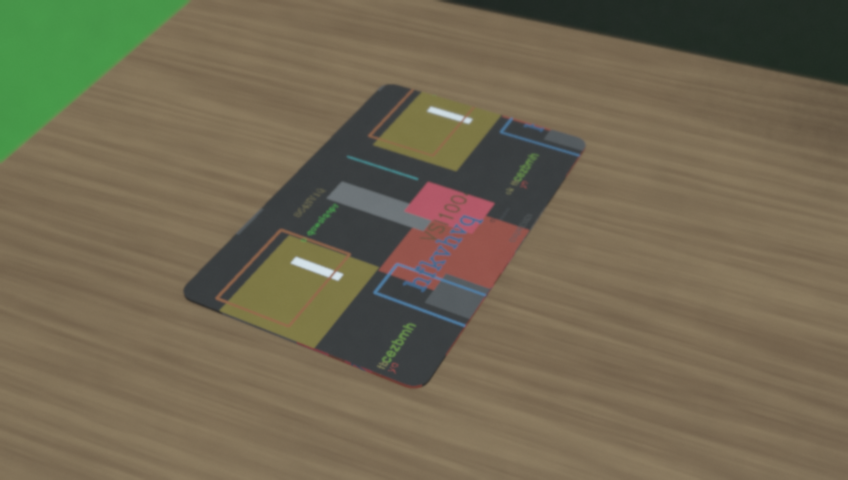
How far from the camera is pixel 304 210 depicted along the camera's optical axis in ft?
0.762

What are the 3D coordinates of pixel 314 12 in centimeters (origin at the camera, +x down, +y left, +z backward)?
(-6.2, 3.0, -29.8)

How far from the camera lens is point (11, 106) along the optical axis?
147.9cm

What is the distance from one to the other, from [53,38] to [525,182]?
151.6 cm

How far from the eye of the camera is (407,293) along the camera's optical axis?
8.40 inches

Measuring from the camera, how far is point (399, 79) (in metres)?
0.273

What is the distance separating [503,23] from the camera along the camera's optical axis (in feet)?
0.965

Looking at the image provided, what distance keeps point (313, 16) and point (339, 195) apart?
80 mm

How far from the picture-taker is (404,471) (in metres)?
0.182

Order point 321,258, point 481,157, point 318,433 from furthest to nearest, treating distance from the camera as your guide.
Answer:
point 481,157 → point 321,258 → point 318,433

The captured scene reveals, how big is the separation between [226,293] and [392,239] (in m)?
0.036

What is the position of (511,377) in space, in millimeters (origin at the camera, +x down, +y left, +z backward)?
(25, -16, -198)

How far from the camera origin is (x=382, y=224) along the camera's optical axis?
9.02 inches

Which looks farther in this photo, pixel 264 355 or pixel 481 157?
pixel 481 157

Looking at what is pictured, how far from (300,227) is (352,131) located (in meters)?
0.036

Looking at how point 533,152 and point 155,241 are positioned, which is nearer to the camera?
point 155,241

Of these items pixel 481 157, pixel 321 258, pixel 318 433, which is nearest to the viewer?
pixel 318 433

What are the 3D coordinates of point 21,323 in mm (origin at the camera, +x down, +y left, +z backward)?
(16, 77, -207)

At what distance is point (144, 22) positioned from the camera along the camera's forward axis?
1651 mm

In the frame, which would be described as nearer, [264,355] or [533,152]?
[264,355]

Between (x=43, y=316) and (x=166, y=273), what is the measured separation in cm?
2.5

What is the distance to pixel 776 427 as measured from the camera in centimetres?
19.0
